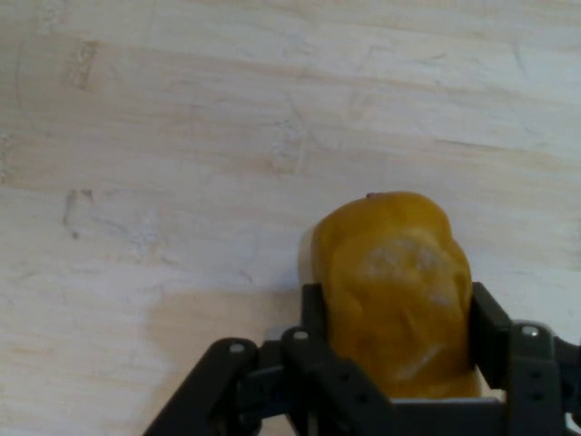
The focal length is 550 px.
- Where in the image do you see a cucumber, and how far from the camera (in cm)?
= Cucumber not visible
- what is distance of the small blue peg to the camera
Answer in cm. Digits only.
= Not visible
